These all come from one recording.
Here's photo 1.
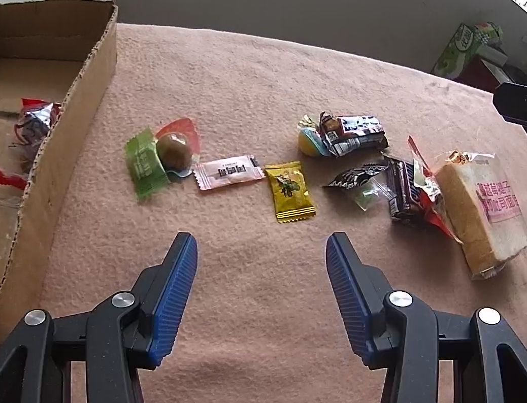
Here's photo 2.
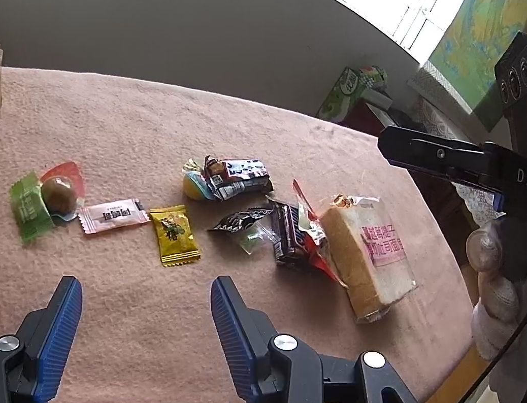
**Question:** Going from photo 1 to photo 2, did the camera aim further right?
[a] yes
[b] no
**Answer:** a

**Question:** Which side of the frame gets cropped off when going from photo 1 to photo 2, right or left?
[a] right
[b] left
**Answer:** b

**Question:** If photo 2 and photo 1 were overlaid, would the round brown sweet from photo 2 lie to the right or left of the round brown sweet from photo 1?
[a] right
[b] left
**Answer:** b

